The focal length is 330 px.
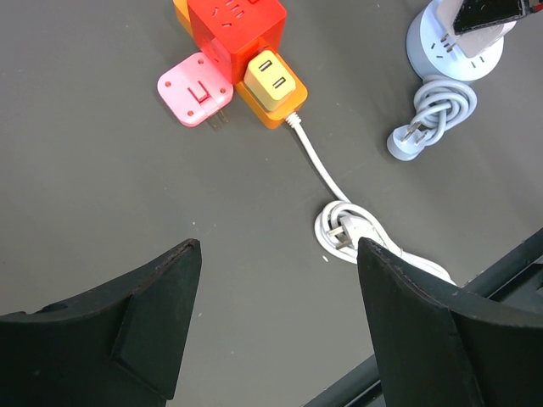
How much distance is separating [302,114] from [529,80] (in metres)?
0.287

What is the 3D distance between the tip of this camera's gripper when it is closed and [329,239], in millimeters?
201

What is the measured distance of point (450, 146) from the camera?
38.1cm

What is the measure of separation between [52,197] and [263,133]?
0.218 m

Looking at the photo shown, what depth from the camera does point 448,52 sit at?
1.144ft

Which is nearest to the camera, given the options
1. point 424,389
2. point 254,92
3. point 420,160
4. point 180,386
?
point 424,389

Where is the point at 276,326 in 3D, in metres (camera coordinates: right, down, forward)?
(0.000, 0.129, 0.347)

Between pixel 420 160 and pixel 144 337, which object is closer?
pixel 144 337

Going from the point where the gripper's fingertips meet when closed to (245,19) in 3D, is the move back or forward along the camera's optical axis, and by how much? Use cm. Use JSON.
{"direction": "forward", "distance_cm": 10.9}

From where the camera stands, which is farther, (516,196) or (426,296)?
(516,196)

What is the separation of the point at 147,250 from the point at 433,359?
0.304 meters

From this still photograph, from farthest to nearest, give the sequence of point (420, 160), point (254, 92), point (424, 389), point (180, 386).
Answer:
point (420, 160) > point (180, 386) > point (254, 92) > point (424, 389)

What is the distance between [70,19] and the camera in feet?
1.071

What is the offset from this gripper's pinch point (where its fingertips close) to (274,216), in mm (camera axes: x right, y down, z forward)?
(-2, -6, 200)

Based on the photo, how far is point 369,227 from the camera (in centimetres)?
33.1

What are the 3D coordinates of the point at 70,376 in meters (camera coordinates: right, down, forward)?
(-0.038, 0.032, 0.061)

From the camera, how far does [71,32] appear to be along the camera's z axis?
0.326 meters

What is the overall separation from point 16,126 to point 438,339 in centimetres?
39.1

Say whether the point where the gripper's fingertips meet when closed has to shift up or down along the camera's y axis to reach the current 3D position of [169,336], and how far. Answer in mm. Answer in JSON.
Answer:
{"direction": "down", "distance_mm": 24}

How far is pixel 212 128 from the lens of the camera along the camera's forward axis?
343 mm

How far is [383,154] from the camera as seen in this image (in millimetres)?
369

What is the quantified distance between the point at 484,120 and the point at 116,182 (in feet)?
1.370

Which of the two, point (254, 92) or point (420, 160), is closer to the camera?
point (254, 92)

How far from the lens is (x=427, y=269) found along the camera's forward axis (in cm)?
35.7

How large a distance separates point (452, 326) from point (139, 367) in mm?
76

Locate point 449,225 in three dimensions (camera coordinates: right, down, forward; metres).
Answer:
(0.199, 0.025, 0.378)

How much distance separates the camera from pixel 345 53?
14.42 inches
